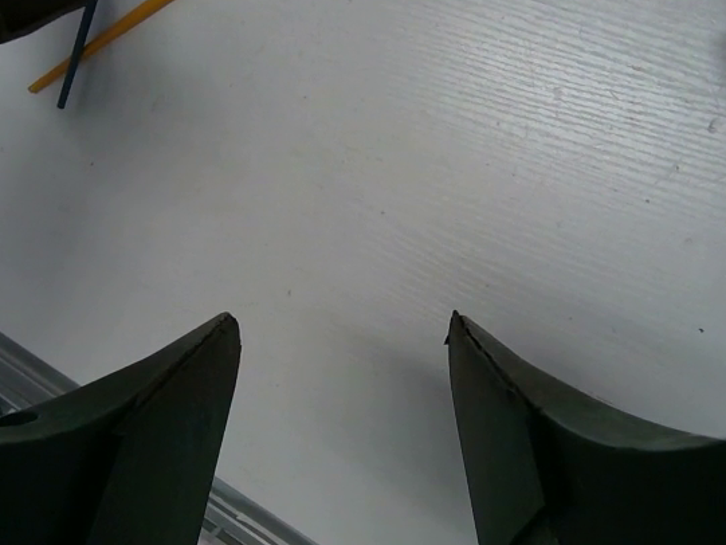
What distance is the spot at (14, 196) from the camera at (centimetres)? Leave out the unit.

37.6

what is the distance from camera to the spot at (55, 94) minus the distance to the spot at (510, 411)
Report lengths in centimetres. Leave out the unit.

26.2

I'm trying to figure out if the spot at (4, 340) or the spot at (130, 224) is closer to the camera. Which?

spot at (130, 224)

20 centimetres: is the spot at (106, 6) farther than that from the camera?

Yes

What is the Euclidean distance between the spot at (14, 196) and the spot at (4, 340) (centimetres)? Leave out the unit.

11.1

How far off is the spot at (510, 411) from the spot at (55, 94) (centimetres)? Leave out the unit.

37.8

